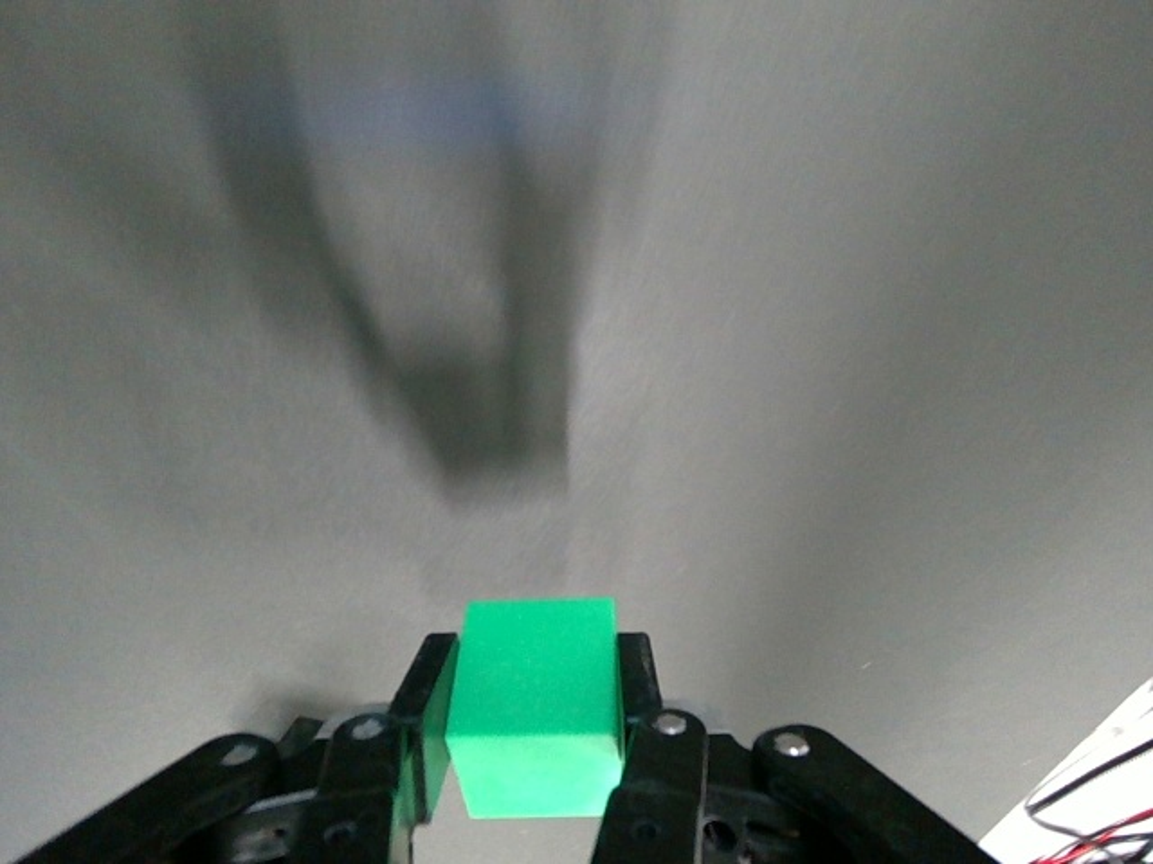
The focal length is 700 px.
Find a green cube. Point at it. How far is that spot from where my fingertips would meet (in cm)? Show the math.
Where the fingertips would meet: at (538, 703), depth ≈ 16.4 cm
Green cube: at (534, 711), depth ≈ 13.4 cm
Forward = object depth - fingertip depth = 13.4 - 16.4 = -3.0 cm
Right of the fingertips ≈ 0.1 cm
Down from the fingertips ≈ -1.0 cm
Straight-line distance = √(forward² + right² + down²) = √((-3.0)² + 0.1² + (-1.0)²) = 3.2 cm
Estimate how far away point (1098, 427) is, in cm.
21.1
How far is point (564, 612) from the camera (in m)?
0.154
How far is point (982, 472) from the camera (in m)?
0.218
